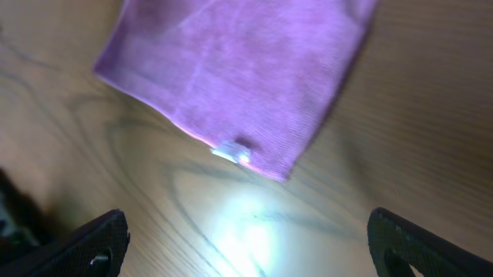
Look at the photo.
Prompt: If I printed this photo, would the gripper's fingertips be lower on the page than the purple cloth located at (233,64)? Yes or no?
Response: yes

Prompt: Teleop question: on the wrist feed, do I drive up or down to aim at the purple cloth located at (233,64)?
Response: up

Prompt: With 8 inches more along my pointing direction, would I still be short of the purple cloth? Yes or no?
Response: no

